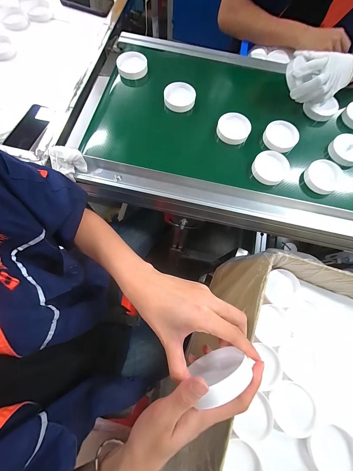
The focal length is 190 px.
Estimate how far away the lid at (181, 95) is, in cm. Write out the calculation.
Edge pixels: (163, 97), (195, 97)
Physical span ~ 8.1 cm
Span in pixels = 195 - 163 = 32 px
Distance from the camera = focal length * physical span / span in pixels = 190 * 8.1 / 32 = 48.1 cm
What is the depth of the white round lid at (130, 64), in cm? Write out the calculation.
Edge pixels: (116, 65), (147, 65)
Physical span ~ 8.2 cm
Span in pixels = 147 - 116 = 31 px
Distance from the camera = focal length * physical span / span in pixels = 190 * 8.2 / 31 = 50.3 cm
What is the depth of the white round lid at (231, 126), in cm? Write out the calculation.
Edge pixels: (216, 128), (251, 128)
Physical span ~ 8.4 cm
Span in pixels = 251 - 216 = 35 px
Distance from the camera = focal length * physical span / span in pixels = 190 * 8.4 / 35 = 45.6 cm
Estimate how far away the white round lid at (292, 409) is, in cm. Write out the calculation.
Edge pixels: (292, 381), (292, 437)
Physical span ~ 10.1 cm
Span in pixels = 437 - 381 = 56 px
Distance from the camera = focal length * physical span / span in pixels = 190 * 10.1 / 56 = 34.3 cm
